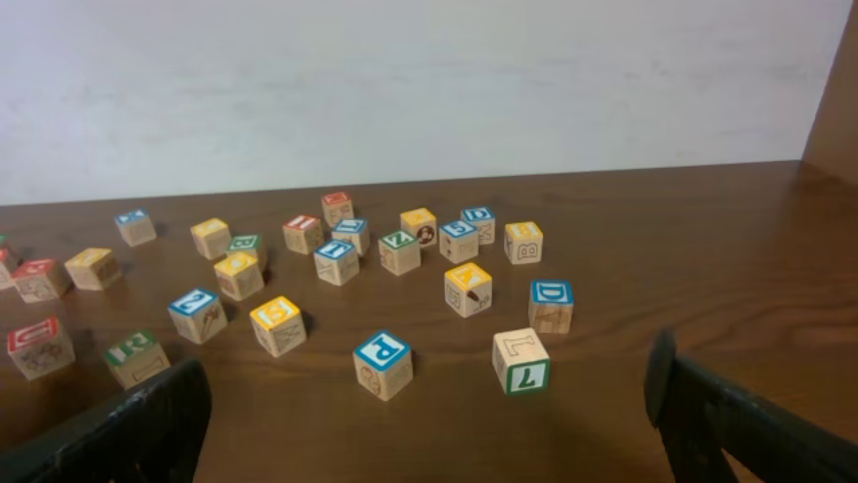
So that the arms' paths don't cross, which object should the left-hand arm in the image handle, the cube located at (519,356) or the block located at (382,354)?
the block
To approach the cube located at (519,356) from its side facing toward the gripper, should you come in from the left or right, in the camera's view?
left
